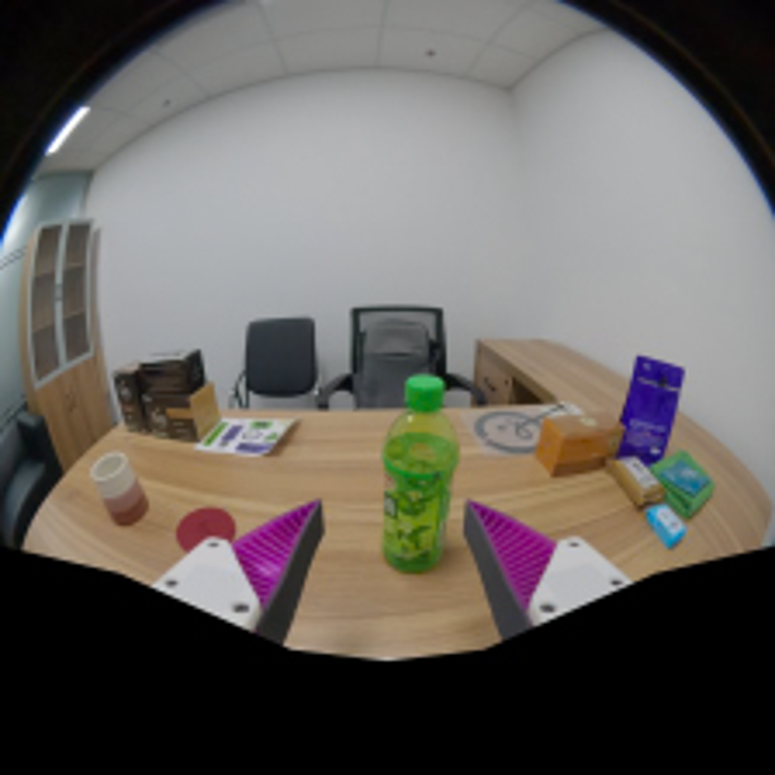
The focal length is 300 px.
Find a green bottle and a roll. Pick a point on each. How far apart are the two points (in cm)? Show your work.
Green bottle: pixel (416, 489), depth ~ 22.2 cm
Roll: pixel (569, 441), depth ~ 38.0 cm
Offset in the image plane ~ 24.2 cm
Depth offset = 38.0 - 22.2 = 15.8 cm
Straight-line distance = sqrt(offset in the image plane**2 + depth offset**2) = sqrt(24.2**2 + 15.8**2) = 28.9 cm
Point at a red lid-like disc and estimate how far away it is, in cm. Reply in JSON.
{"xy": [209, 524], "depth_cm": 30.2}
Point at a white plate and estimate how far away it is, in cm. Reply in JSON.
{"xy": [517, 430], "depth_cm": 54.1}
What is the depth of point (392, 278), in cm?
156.2
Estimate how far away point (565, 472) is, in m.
0.400
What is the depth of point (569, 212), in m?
1.040
